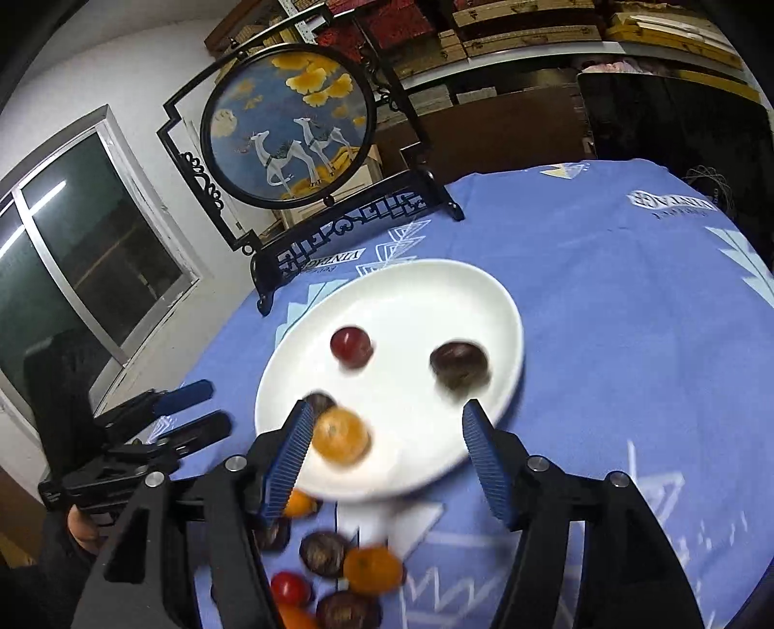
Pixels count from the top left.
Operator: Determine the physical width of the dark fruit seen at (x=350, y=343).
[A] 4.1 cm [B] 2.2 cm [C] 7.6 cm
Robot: [A] 4.1 cm
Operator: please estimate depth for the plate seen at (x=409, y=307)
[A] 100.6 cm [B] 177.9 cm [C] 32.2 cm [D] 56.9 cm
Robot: [C] 32.2 cm
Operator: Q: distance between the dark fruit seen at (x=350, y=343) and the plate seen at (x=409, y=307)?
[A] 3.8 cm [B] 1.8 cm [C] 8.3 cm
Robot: [C] 8.3 cm
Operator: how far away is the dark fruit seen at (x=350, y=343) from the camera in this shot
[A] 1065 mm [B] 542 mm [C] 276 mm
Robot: [C] 276 mm
